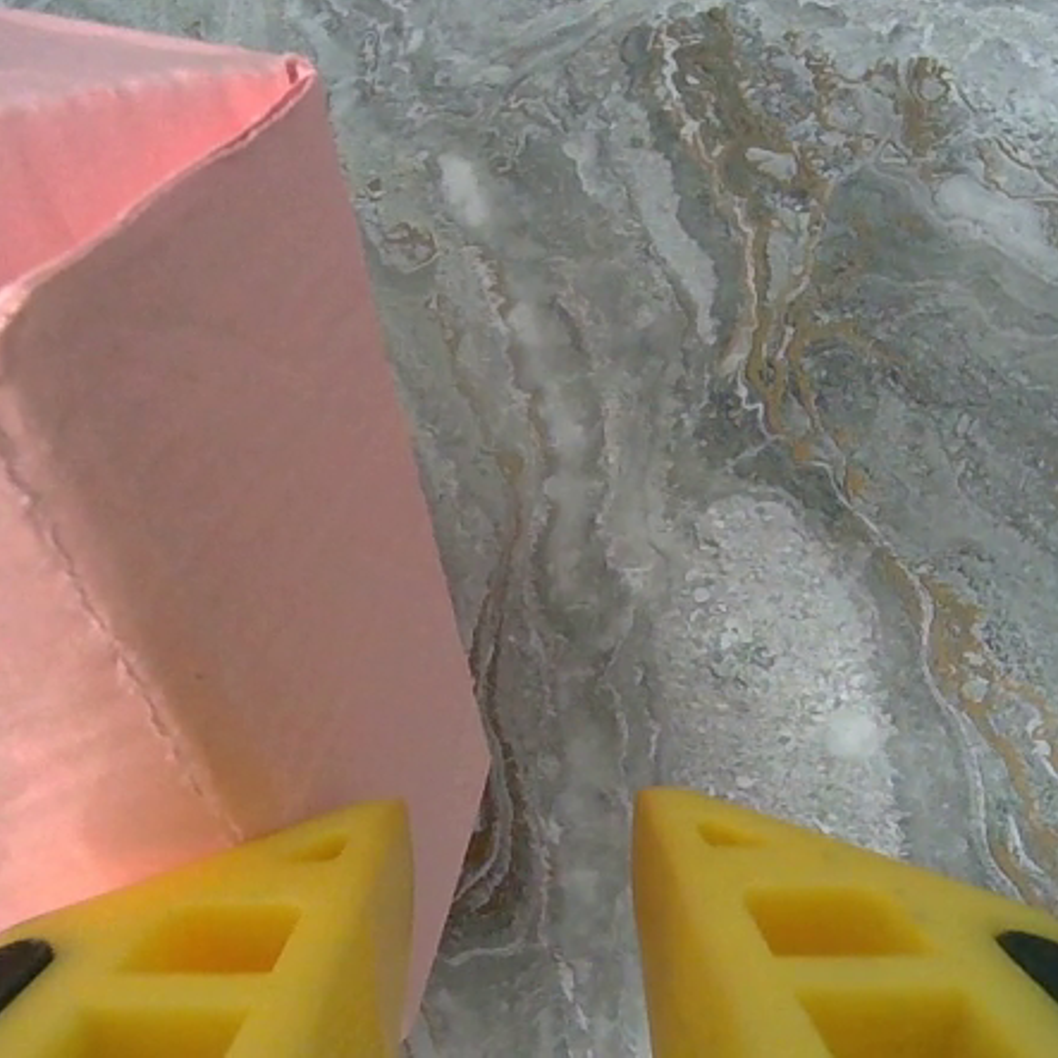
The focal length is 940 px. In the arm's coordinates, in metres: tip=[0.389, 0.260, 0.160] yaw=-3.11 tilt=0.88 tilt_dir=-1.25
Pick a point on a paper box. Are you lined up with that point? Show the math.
Paper box: pixel (96, 610)
Spot straight below the gripper: (719, 852)
Error right in the picture ≈ -0.018 m
Error up in the picture ≈ 0.015 m
Picture right, in the arm's axes = (cos(yaw), sin(yaw)) = (cos(-3.11), sin(-3.11)) = (-1.000, -0.032)
Picture up, in the arm's axes = (-sin(yaw), cos(yaw)) = (0.032, -1.000)
Move = error right * picture right + error up * picture up = -0.018 * (-1.000, -0.032) + 0.015 * (0.032, -1.000) = (0.018, -0.014) m
Goal = tip + move = (0.389, 0.260) + (0.018, -0.014) = (0.407, 0.246) m
Distance to move = sqrt(0.018^2 + (-0.014)^2) = 0.023 m
Lined up (within 0.02 m)? 0.023 >= 0.02, so no
